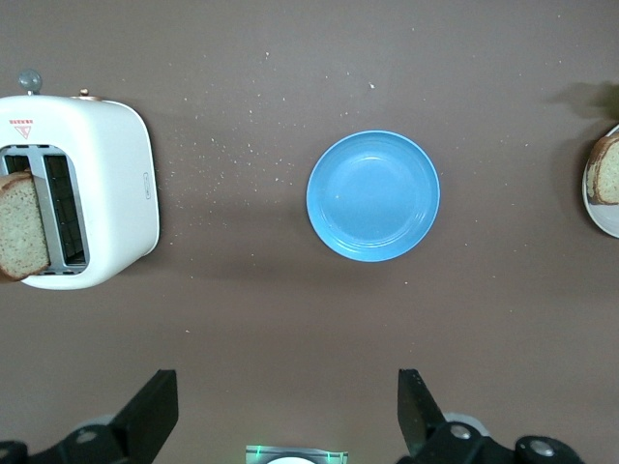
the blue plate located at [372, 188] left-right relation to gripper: Right.
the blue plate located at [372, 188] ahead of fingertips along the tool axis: 0.416 meters.
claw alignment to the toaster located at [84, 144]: 0.237 meters left / 0.140 meters up.
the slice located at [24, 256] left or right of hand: Left.
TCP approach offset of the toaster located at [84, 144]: 0.250 meters.
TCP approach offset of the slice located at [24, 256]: 0.239 meters.
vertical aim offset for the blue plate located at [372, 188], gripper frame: 0.099 meters up.
